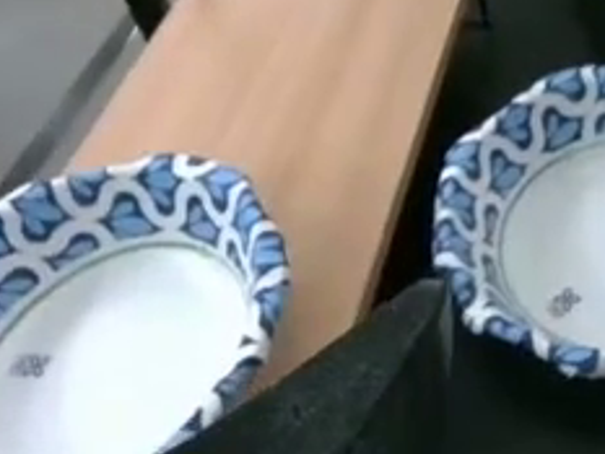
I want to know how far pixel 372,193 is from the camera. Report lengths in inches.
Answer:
Pixel 372,193 appears at a camera distance of 16.5 in.
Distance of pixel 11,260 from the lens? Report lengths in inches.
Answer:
Pixel 11,260 sits 16.3 in from the camera.
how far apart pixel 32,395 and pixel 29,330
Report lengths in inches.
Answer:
The estimated distance from pixel 29,330 to pixel 32,395 is 1.2 in.
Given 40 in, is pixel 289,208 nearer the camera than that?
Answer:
Yes.
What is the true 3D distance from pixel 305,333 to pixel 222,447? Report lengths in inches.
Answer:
A string stretched from pixel 305,333 to pixel 222,447 would measure 12.4 in.
